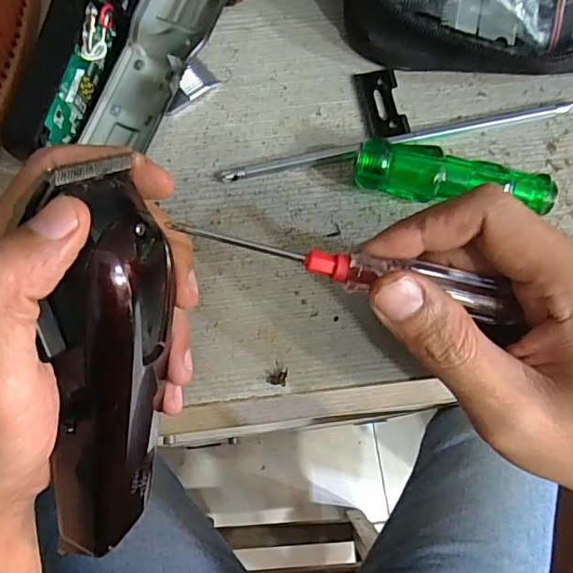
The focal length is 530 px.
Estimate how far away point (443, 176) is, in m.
0.245
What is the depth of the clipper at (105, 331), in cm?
20.3
